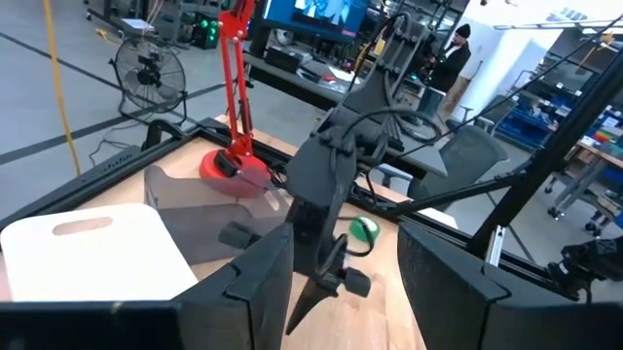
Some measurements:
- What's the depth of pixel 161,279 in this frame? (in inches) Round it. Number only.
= 13
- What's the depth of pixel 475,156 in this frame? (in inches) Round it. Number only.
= 54
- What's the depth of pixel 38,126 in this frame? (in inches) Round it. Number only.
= 78
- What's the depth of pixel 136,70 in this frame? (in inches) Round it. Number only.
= 94
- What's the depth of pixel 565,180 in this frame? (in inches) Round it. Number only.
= 174
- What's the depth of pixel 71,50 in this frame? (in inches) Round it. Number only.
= 122
